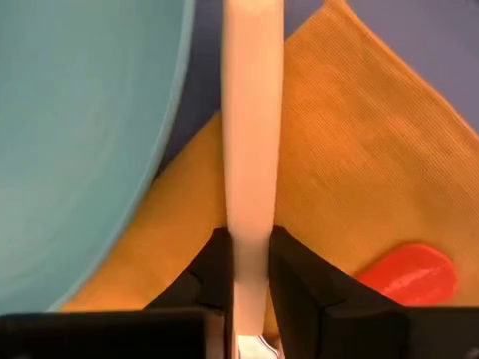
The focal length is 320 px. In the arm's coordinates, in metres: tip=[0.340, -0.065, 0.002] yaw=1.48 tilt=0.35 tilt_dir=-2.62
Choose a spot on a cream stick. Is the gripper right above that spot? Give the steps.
Cream stick: at (252, 120)
Where the gripper would land: (246, 239)
Gap right in the picture ≈ 0.004 m
Gap up in the picture ≈ 0.038 m
Picture right, in the arm's axes = (cos(yaw), sin(yaw)) = (cos(1.48), sin(1.48)) = (0.091, 0.996)
Picture up, in the arm's axes = (-sin(yaw), cos(yaw)) = (-0.996, 0.091)
Move = gap right · picture right + gap up · picture up = 0.004 · (0.091, 0.996) + 0.038 · (-0.996, 0.091) = (-0.037, 0.007) m
New position = tip + move = (0.340, -0.065) + (-0.037, 0.007) = (0.303, -0.058) m
Distance to move = √((-0.037)² + 0.007²) = 0.038 m
Lined up (within 0.02 m)? 0.038 ≥ 0.02, so no
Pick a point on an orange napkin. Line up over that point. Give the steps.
Orange napkin: at (373, 179)
Where the gripper would land: (246, 239)
Gap right in the picture ≈ 0.040 m
Gap up in the picture ≈ 0.021 m
Picture right, in the arm's axes = (cos(yaw), sin(yaw)) = (cos(1.48), sin(1.48)) = (0.091, 0.996)
Picture up, in the arm's axes = (-sin(yaw), cos(yaw)) = (-0.996, 0.091)
Move = gap right · picture right + gap up · picture up = 0.040 · (0.091, 0.996) + 0.021 · (-0.996, 0.091) = (-0.017, 0.042) m
New position = tip + move = (0.340, -0.065) + (-0.017, 0.042) = (0.323, -0.023) m
Distance to move = √((-0.017)² + 0.042²) = 0.045 m
Lined up before the move (within 0.02 m)? 0.045 ≥ 0.02, so no
